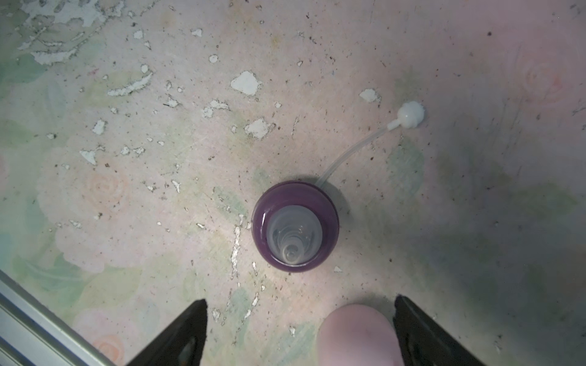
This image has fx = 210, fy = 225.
my fingertips and the pink dome cap @ column 358, row 336: how far apart in cm? Roughly is fine. Answer in a sentence.
I'd put it at 8 centimetres.
